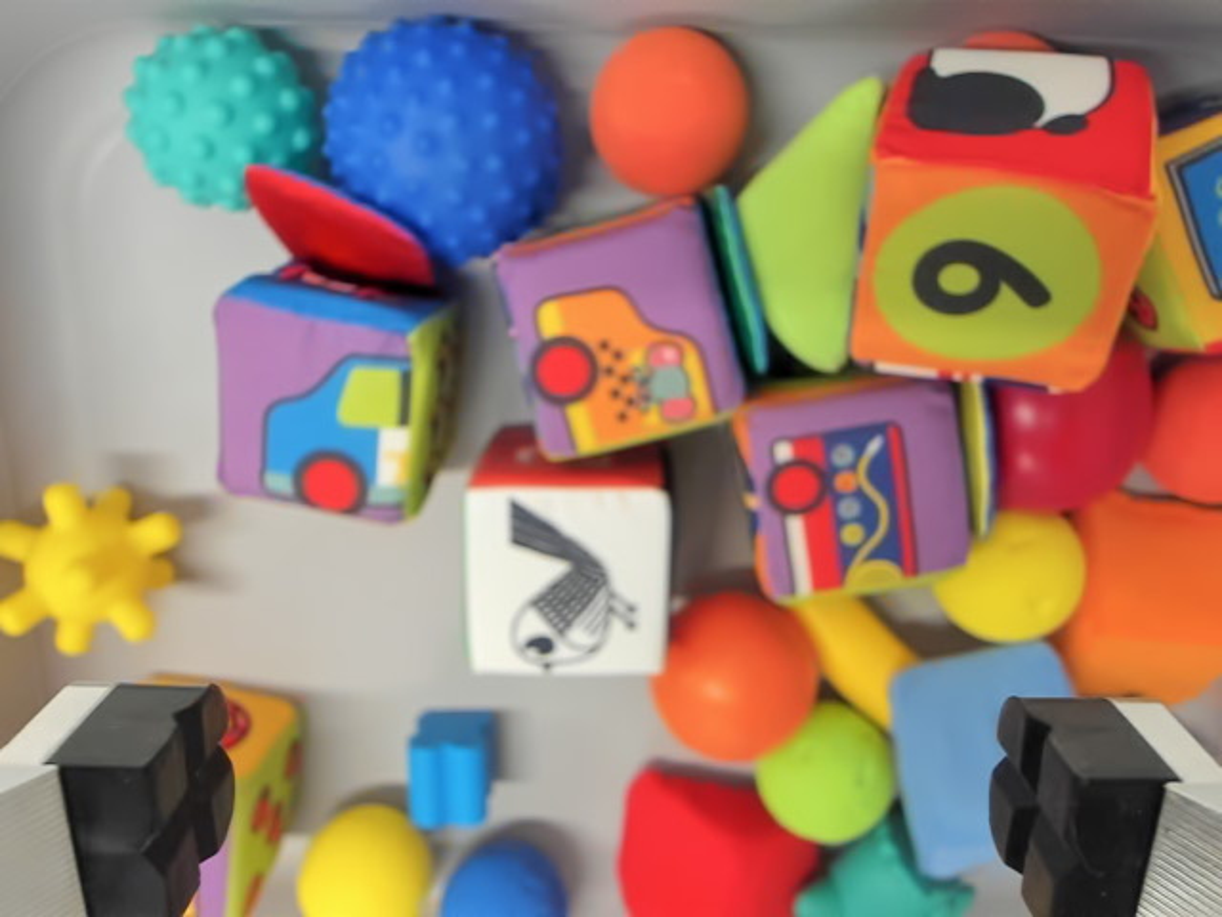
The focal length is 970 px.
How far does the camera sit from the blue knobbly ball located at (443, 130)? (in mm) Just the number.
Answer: 325
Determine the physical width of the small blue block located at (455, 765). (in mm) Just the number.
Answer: 38
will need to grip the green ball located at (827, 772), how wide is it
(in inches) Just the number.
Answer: 2.3
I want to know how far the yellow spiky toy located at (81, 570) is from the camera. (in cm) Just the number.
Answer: 39.6
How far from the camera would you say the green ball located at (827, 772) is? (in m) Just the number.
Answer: 0.416
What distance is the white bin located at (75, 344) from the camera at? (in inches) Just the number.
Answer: 16.7
